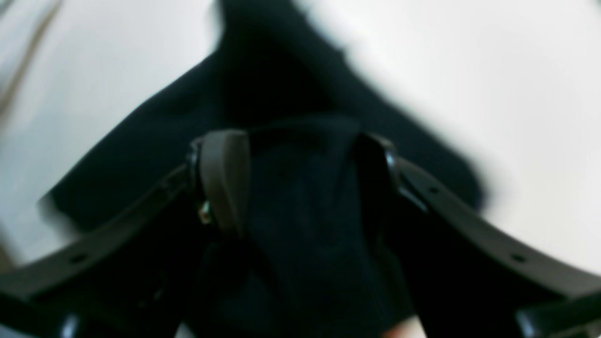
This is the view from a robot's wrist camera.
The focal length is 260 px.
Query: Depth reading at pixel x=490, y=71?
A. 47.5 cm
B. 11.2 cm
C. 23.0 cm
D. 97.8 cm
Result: C. 23.0 cm
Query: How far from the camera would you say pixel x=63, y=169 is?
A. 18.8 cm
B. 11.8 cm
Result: A. 18.8 cm
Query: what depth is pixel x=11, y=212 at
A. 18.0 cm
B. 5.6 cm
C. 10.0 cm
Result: A. 18.0 cm
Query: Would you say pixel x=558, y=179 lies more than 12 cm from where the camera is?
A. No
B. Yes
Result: B. Yes
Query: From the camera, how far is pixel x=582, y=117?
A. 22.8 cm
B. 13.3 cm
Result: A. 22.8 cm
